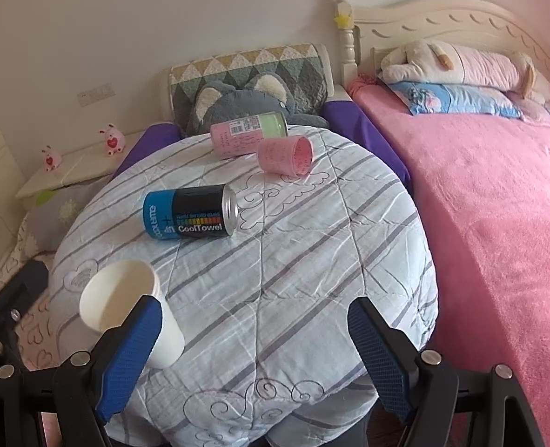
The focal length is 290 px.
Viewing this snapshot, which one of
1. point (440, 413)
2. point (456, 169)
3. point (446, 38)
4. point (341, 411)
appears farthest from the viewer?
point (446, 38)

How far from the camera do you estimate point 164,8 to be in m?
0.989

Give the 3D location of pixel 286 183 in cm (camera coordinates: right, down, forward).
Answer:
(1.8, -6.0, 43.2)

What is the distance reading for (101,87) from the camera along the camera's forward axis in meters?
1.215

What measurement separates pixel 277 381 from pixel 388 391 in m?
0.171

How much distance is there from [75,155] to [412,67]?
1.851 m

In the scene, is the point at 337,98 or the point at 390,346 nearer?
the point at 390,346

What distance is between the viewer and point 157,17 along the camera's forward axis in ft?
3.332

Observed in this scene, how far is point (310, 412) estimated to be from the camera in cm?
27.5

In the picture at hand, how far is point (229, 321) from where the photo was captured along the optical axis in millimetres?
267

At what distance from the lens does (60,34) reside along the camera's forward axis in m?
0.962

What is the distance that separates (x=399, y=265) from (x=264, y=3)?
1267 millimetres

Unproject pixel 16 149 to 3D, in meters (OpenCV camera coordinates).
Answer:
(-1.830, -0.545, 1.373)

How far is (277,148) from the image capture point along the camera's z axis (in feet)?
1.368

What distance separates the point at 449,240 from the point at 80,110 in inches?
70.86

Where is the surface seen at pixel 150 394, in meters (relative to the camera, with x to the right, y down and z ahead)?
(-0.115, 0.161, 0.217)

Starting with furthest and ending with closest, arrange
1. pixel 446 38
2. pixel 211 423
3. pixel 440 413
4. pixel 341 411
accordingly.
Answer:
pixel 446 38 > pixel 341 411 > pixel 211 423 > pixel 440 413

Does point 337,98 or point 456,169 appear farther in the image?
point 337,98

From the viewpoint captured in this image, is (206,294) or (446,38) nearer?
(206,294)

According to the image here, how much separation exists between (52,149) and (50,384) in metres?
1.857

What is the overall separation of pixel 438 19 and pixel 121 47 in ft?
5.198

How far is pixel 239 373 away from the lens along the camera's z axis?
0.227m

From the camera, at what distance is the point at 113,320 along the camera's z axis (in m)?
0.190
